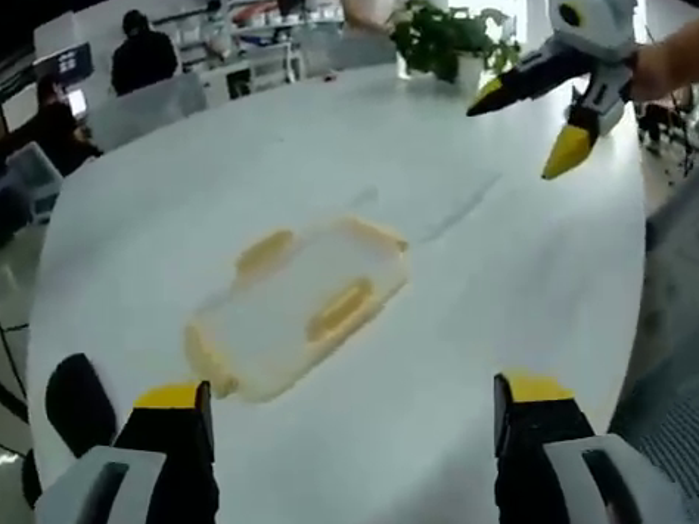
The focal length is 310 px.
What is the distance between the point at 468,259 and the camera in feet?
0.90

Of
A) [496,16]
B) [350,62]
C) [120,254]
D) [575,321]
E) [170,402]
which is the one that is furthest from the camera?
[350,62]

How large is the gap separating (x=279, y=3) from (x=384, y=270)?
14.464 ft

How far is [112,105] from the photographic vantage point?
79.0cm

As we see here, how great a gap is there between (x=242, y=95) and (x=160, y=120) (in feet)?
6.77

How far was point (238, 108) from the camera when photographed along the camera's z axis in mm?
851

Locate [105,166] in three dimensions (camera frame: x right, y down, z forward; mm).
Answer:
(-690, -251, 652)

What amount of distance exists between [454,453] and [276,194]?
0.35m

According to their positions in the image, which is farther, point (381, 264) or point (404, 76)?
point (404, 76)

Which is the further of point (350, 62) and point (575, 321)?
point (350, 62)

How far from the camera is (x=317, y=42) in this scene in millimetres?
1856

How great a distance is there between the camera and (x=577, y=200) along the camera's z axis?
32.9 centimetres

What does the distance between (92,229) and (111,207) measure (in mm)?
66

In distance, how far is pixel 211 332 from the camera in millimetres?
235

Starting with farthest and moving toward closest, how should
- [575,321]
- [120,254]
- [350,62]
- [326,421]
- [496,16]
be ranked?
[350,62], [496,16], [120,254], [575,321], [326,421]

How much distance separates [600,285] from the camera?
225 millimetres

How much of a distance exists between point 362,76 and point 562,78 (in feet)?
3.42

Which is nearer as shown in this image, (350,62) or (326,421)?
(326,421)

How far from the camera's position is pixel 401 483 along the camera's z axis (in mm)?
145

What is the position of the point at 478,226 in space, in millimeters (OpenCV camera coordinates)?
(135, -35, 308)

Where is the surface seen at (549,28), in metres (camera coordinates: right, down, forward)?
(3.382, -3.808, 3.328)

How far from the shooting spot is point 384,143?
0.49 m

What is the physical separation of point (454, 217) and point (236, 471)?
0.30 m
